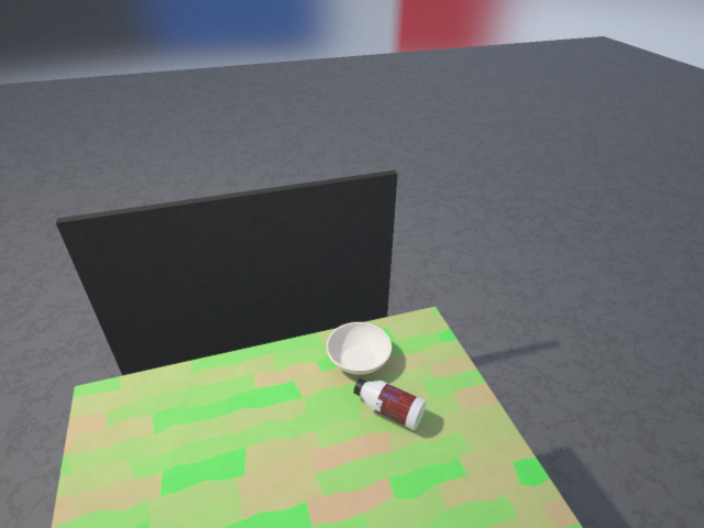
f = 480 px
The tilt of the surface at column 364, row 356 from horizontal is 0 degrees.
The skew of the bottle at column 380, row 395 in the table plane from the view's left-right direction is 30 degrees.
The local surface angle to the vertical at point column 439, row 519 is 90 degrees.
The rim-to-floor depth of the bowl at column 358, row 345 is 0.04 m.
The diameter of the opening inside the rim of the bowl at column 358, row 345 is 0.12 m.
